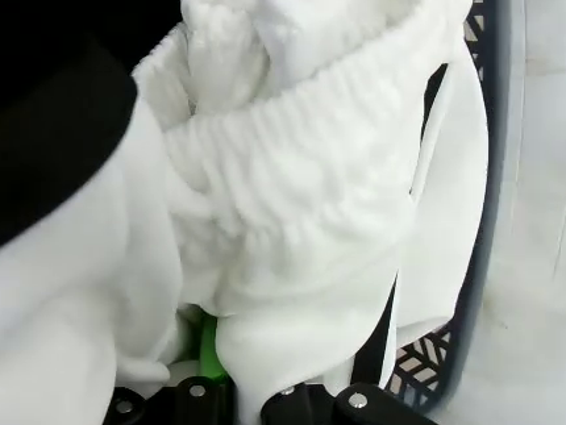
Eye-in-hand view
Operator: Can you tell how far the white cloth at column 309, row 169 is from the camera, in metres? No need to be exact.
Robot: 0.10 metres
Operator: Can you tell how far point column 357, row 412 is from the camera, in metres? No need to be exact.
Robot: 0.10 metres
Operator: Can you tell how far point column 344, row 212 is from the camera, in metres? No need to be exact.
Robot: 0.10 metres
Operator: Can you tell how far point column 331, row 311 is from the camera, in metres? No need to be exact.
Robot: 0.11 metres
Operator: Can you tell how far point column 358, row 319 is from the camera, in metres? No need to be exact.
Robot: 0.12 metres
